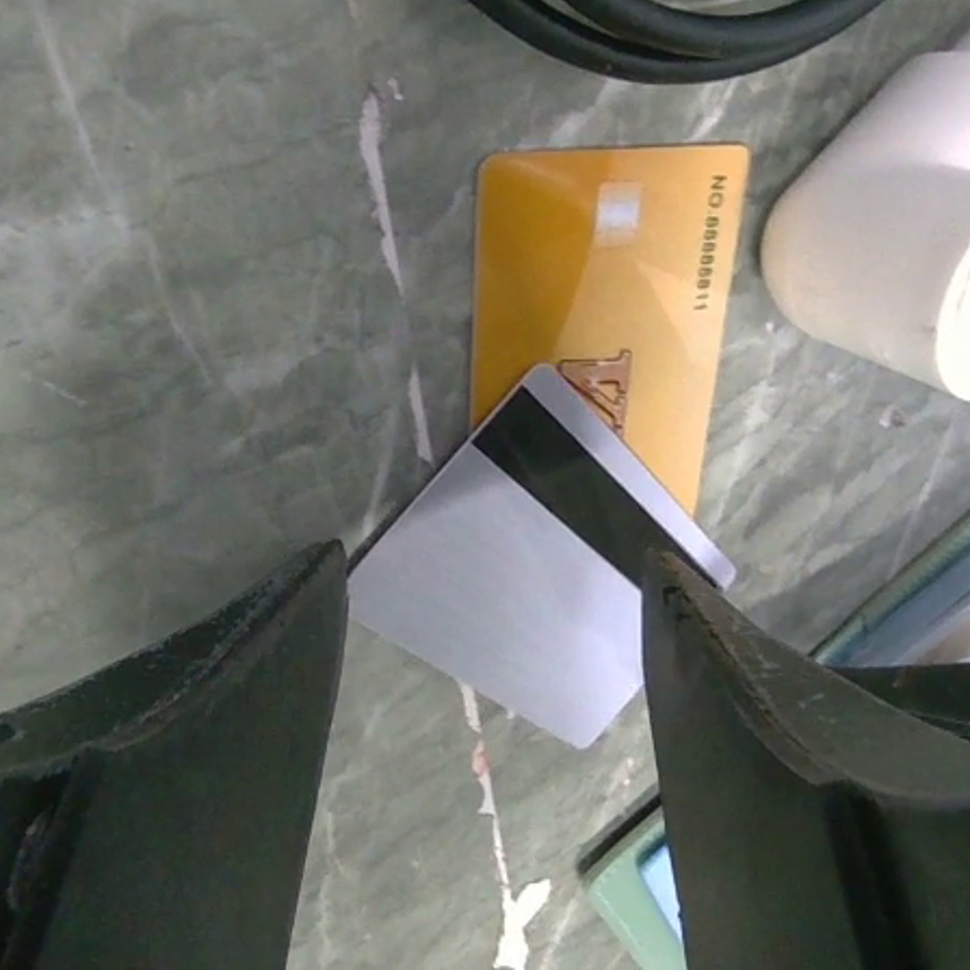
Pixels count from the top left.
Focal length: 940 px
If a waterline drawn on the image rose steadily from its bottom edge, which of the orange credit card at column 607, row 224 or the white credit card at column 499, row 579 would it reach first? Answer: the white credit card
Turn the image upside down: which of the white credit card at column 499, row 579 or the orange credit card at column 607, row 224 would now appear higher? Answer: the white credit card
